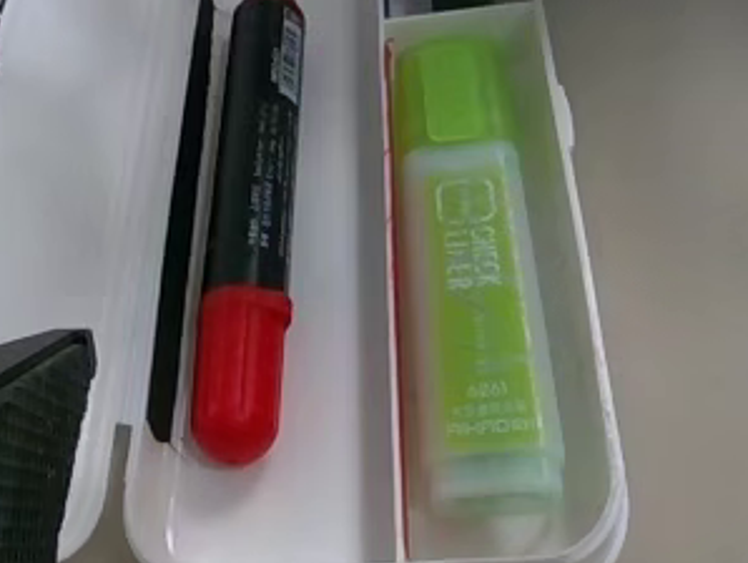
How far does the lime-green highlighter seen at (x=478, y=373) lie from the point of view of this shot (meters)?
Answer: 0.173 m
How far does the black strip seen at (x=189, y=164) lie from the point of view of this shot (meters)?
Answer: 0.213 m
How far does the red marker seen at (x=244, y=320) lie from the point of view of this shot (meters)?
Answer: 0.182 m
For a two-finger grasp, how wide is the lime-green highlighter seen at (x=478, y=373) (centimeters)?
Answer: 2.6 cm
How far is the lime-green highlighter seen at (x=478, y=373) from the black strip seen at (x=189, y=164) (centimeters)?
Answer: 8.2 cm
